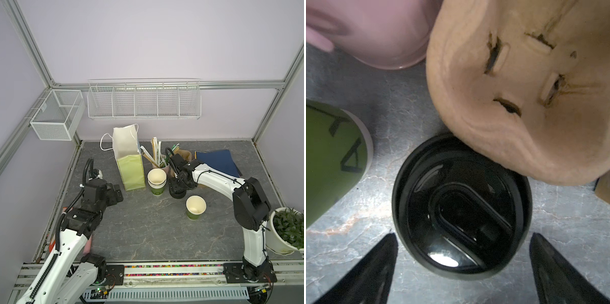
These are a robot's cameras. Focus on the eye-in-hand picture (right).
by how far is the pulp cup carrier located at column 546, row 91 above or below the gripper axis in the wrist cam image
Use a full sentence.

Measured in the wrist cam image, the pulp cup carrier located at column 546, row 91's vertical distance from the end effector's aim line is 6.7 centimetres up.

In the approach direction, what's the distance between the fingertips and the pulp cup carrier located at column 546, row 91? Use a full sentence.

The along-axis distance from the fingertips to the pulp cup carrier located at column 546, row 91 works out to 5.5 centimetres.

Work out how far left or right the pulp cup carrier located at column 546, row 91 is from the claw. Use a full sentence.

The lateral shift required before the jaws line up with the pulp cup carrier located at column 546, row 91 is 5.7 centimetres to the right.

